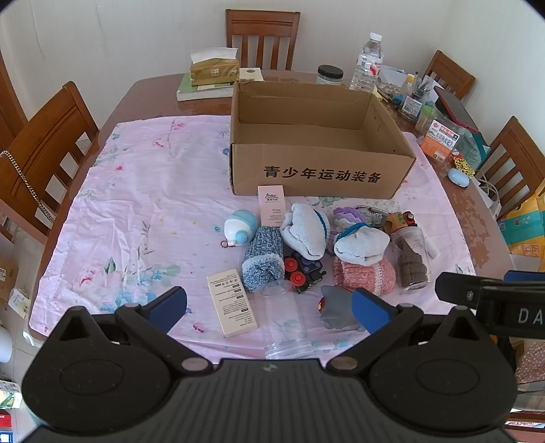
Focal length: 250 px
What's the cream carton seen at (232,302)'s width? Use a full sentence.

A grasp on the cream carton seen at (232,302) requires a jaw opening of about 4.1cm.

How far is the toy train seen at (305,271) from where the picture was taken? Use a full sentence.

Seen from the camera, the toy train seen at (305,271) lies at a depth of 31.5cm.

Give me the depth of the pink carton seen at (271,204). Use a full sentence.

The depth of the pink carton seen at (271,204) is 36.7cm.

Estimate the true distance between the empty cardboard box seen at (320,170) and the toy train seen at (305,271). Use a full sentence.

The Euclidean distance from the empty cardboard box seen at (320,170) to the toy train seen at (305,271) measures 15.2cm.

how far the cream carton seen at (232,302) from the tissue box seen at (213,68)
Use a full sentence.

From the cream carton seen at (232,302) to the tissue box seen at (213,68) it is 57.4cm.

